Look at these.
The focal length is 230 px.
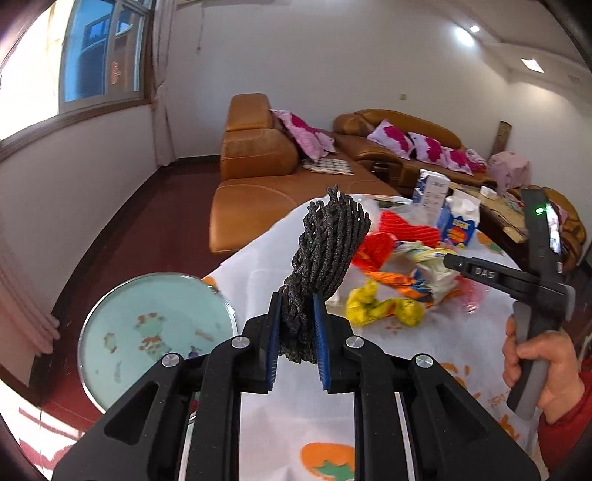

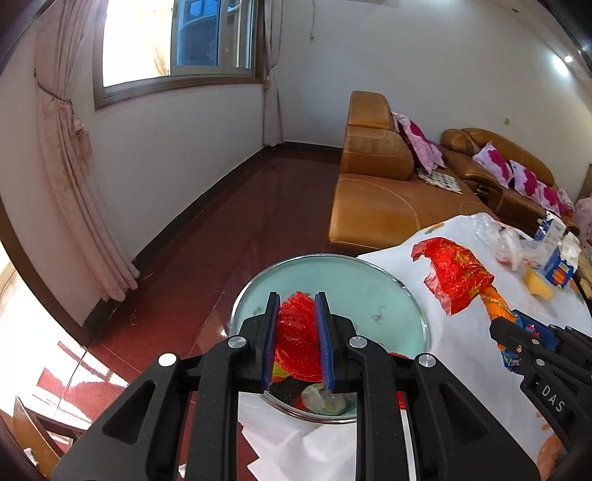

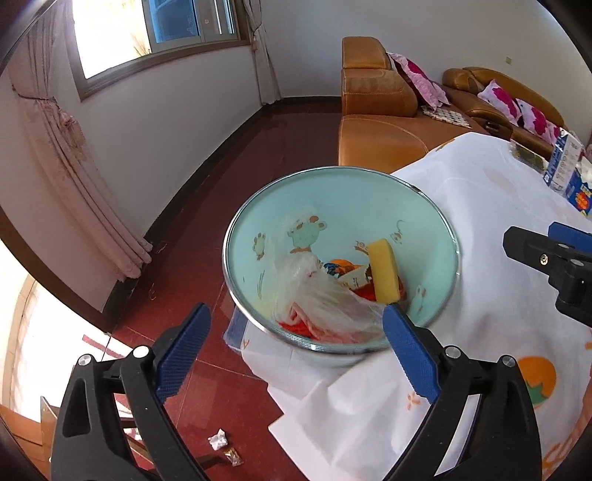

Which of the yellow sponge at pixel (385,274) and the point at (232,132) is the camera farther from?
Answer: the point at (232,132)
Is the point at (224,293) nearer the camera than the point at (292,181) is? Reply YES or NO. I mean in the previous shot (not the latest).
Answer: YES
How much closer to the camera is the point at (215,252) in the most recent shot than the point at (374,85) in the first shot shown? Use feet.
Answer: 4.0 feet
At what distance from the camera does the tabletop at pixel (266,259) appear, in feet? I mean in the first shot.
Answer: 1.0 feet
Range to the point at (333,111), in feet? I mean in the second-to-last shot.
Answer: 7.4 feet
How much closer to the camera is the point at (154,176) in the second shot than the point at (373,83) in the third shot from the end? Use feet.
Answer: 4.0 feet
